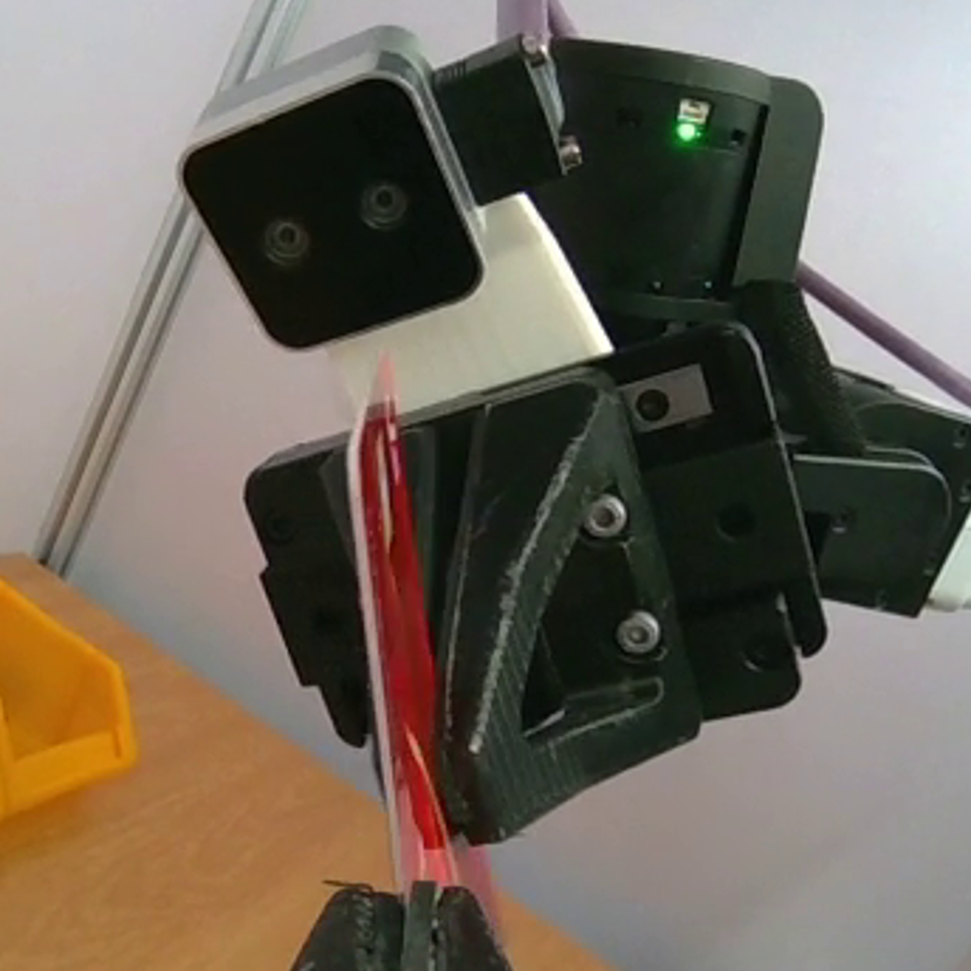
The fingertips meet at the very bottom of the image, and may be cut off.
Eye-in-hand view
[request] Looking at this photo, what's the depth of the red credit card at pixel x=405, y=676? (in m)
[reply] Roughly 0.142 meters from the viewpoint.
